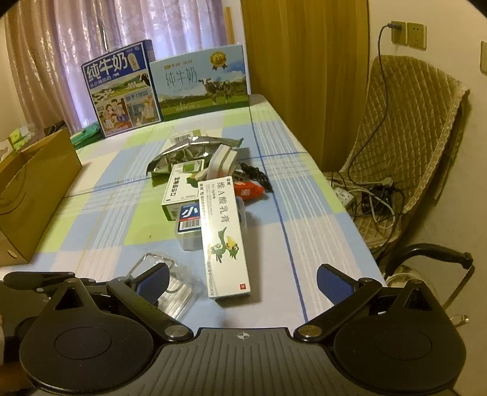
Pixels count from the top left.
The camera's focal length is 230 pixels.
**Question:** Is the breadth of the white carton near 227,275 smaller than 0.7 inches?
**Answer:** nope

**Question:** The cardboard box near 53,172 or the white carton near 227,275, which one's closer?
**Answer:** the white carton

